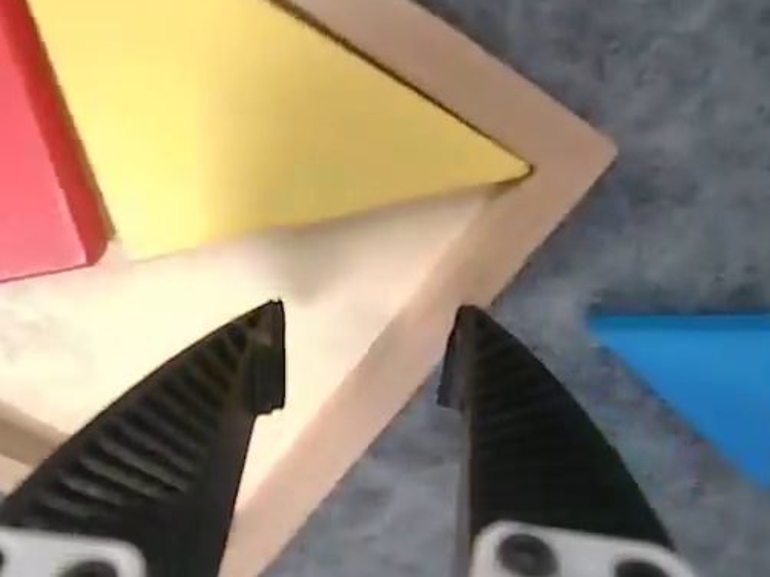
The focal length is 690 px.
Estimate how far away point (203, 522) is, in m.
0.085
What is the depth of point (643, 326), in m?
0.125
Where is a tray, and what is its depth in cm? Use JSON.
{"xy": [551, 175], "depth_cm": 11.2}
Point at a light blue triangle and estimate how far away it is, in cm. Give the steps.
Location: (712, 375)
Endpoints: (673, 407), (759, 313)
Apparent span = √((759 - 673)² + (407 - 313)²) = 127 px
Real span ≈ 2.3 cm
Distance = focal length × real span / apparent span = 690 × 2.3 / 127 = 12.5 cm
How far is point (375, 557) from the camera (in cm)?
15.6
